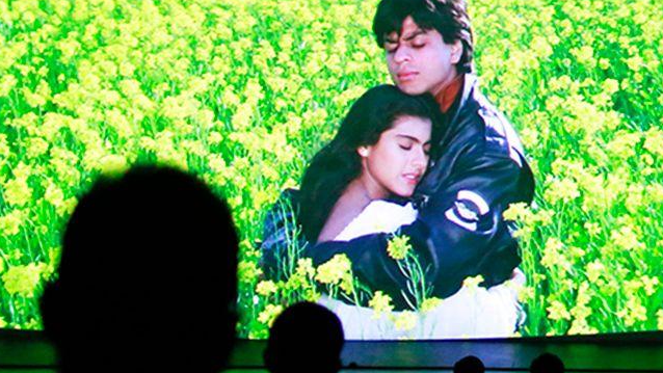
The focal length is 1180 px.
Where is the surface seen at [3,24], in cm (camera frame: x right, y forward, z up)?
(-210, 757, 104)

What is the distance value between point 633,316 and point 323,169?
7.24ft

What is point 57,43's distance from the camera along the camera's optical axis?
299 inches

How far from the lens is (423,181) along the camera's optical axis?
25.2 feet

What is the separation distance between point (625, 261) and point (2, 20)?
169 inches

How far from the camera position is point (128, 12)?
300 inches

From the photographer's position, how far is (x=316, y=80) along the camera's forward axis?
7.71 m

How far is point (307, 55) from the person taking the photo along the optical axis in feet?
25.3

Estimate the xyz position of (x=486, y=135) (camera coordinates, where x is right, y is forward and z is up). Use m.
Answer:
(1.02, 7.71, 0.33)

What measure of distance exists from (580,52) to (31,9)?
11.7 feet

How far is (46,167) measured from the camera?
297 inches

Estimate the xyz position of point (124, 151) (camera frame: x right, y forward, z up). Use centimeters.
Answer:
(-133, 757, 23)

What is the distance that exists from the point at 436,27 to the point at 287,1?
1.00m

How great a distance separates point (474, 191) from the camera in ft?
25.1

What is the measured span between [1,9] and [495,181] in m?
3.37

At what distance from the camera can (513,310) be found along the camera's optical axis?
297 inches

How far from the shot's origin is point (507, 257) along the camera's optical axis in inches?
299

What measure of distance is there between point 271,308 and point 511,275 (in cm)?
156
